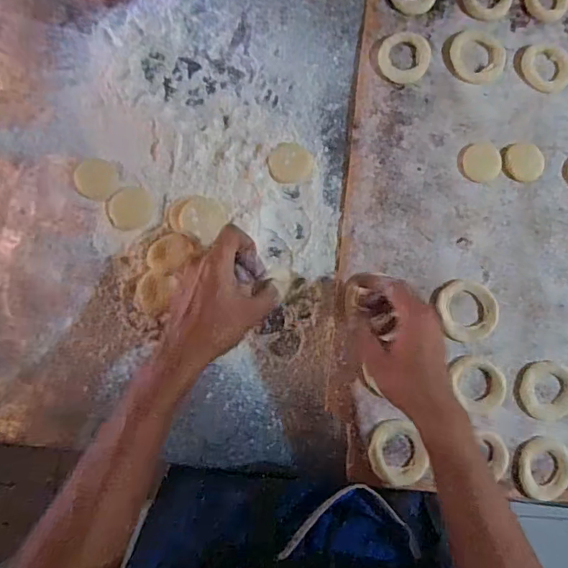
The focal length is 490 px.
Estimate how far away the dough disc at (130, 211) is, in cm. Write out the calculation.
Endpoints: (106, 208), (156, 208)
Physical size ≈ 5.2 cm
Size in pixels = 156 - 106 = 50 px
Depth = focal length × physical size / size in pixels = 490 × 5.2 / 50 = 51.0 cm
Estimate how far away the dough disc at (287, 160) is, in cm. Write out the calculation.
Endpoints: (266, 163), (314, 163)
Physical size ≈ 5.3 cm
Size in pixels = 314 - 266 = 48 px
Depth = focal length × physical size / size in pixels = 490 × 5.3 / 48 = 54.1 cm
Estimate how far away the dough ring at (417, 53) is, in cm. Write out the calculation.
Endpoints: (375, 58), (431, 58)
Physical size ≈ 6.4 cm
Size in pixels = 431 - 375 = 56 px
Depth = focal length × physical size / size in pixels = 490 × 6.4 / 56 = 56.0 cm
